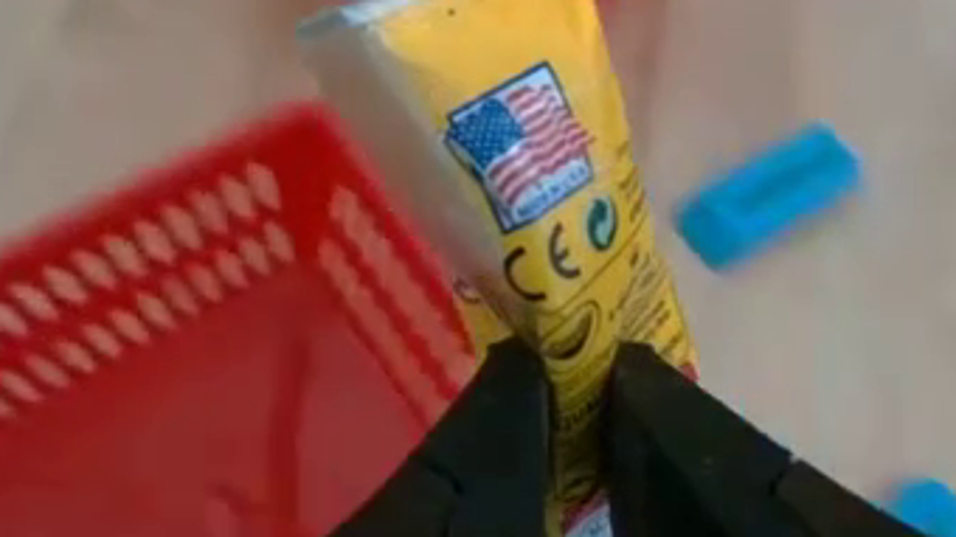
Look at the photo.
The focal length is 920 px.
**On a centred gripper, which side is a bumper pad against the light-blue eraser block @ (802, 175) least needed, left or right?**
left

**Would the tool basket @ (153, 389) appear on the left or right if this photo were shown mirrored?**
right

